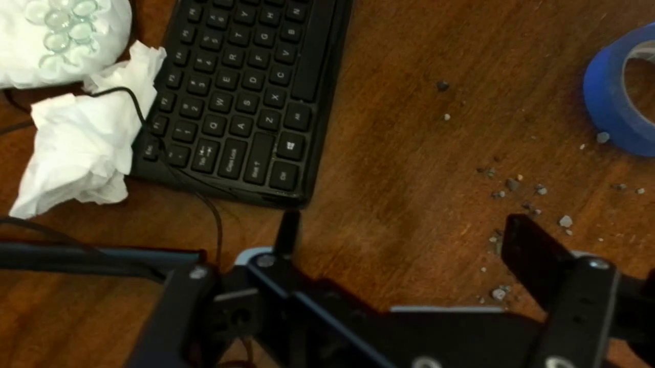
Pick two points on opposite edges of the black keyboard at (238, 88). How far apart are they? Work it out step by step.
Real size ≈ 13.2 cm
Endpoints: (159, 72), (330, 108)
Apparent size = √((330 − 159)² + (108 − 72)²) = 175 px
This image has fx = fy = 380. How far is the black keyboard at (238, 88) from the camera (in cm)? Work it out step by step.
Depth = focal length × real size / apparent size = 380 × 13.2 / 175 = 28.7 cm
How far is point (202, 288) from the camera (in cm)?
10.1
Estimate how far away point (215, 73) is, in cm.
28.7
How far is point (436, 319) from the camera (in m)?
0.093
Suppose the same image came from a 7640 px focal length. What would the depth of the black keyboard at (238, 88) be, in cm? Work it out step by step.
Depth = focal length × real size / apparent size = 7640 × 13.2 / 175 = 576.3 cm
